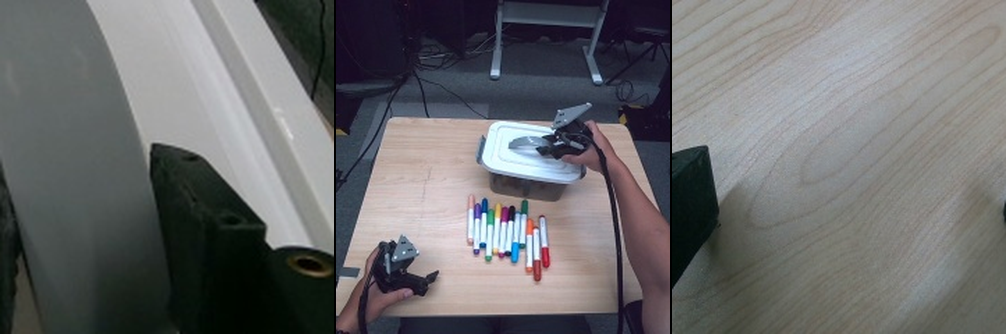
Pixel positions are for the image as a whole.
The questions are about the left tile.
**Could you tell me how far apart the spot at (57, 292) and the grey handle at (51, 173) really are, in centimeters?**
2.1

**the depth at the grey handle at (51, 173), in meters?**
0.087

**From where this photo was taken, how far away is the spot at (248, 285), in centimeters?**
8.2

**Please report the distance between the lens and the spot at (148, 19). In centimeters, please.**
25.0

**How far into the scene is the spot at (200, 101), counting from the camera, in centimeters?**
24.0

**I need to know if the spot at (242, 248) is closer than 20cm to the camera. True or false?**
true

